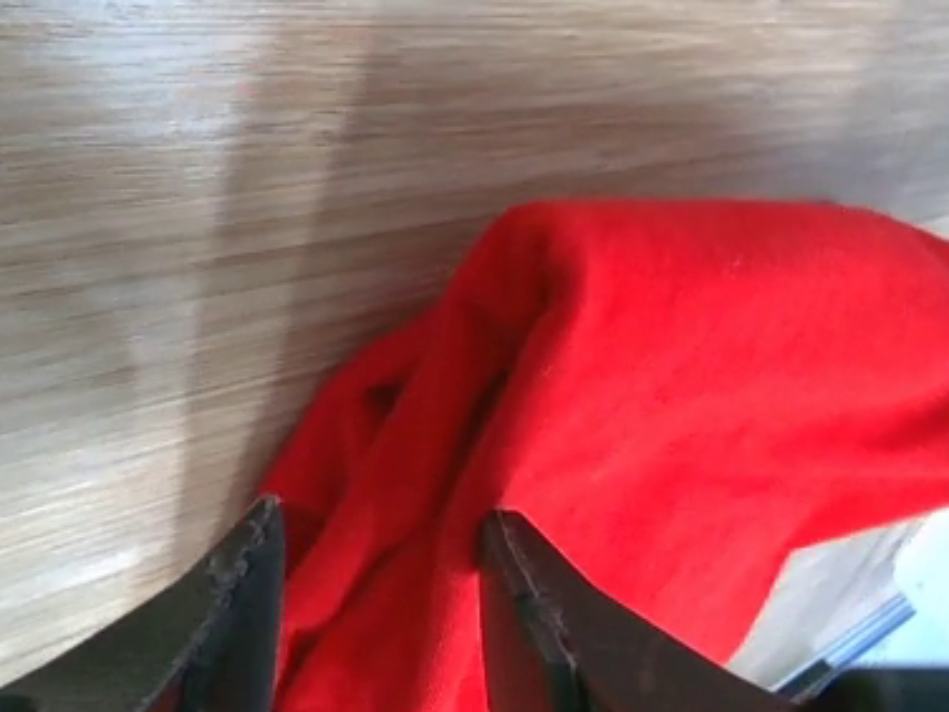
[request] In the approach direction, what's the distance between the fingertips and the red cloth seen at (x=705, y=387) in cm? Reply in plain English.
[reply] Roughly 3.6 centimetres.
[request] how much left or right till im lined up with the red cloth
(in cm) Reply in plain English.
[reply] For the red cloth: 5.9 centimetres to the right.
